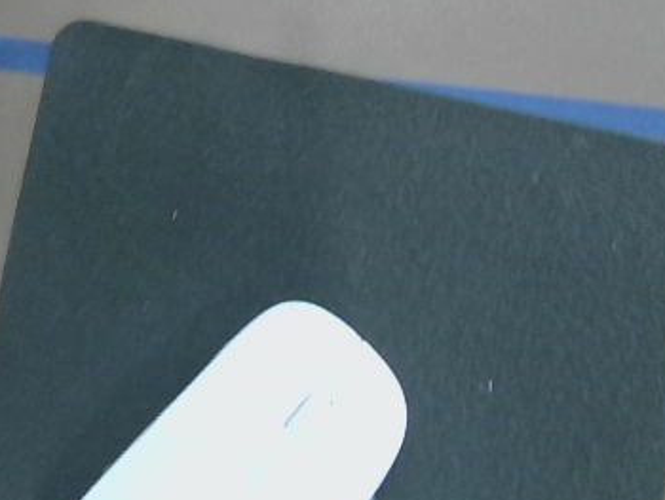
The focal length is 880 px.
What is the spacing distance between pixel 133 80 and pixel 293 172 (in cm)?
5.5

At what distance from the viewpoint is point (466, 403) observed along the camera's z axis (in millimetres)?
272

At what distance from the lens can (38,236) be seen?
0.819ft

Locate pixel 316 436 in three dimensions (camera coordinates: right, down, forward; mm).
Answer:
(-5, 53, 251)

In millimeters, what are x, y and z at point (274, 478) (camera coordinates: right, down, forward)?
(-16, 64, 249)

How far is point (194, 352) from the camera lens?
10.10 inches

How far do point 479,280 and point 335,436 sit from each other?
6.6cm

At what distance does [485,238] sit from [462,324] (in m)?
0.027

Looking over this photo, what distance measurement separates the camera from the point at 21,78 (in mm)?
252

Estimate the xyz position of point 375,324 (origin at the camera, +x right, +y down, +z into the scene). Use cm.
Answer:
(1.3, 2.2, 26.8)

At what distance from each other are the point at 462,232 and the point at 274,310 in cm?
6.4

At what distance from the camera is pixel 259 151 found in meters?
0.264

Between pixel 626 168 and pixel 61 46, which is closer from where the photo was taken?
pixel 61 46

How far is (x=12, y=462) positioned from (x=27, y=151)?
8.9 centimetres

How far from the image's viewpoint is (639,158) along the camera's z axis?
289mm

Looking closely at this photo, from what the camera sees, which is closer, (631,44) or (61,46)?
(61,46)

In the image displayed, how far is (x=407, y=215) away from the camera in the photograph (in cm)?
27.2

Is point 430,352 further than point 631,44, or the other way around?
point 631,44

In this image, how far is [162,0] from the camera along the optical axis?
261 mm

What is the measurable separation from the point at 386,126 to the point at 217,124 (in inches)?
2.05

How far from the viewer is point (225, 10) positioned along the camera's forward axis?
10.44 inches
